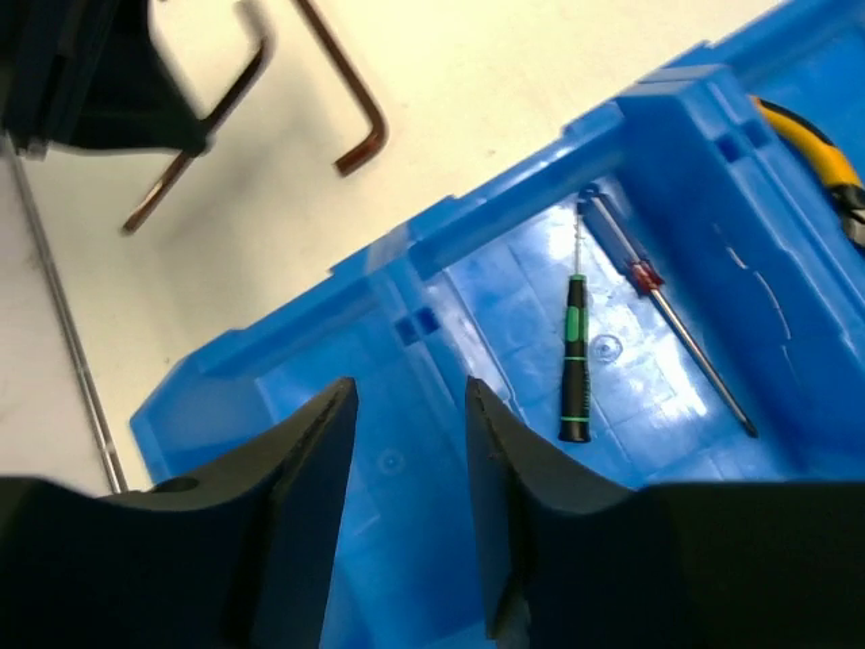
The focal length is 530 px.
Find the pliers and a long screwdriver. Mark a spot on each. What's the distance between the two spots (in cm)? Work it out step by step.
Pliers: pixel (839, 179), depth: about 28.3 cm
Long screwdriver: pixel (641, 273), depth: about 30.4 cm
Offset in the image plane: about 11.1 cm
Depth offset = 30.4 - 28.3 = 2.1 cm
Distance = sqrt(offset in the image plane^2 + depth offset^2) = sqrt(11.1^2 + 2.1^2) = 11.3 cm
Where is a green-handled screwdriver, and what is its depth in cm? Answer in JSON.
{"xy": [575, 375], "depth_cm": 30.7}
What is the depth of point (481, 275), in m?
0.337
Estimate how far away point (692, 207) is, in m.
0.260
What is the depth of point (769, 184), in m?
0.205
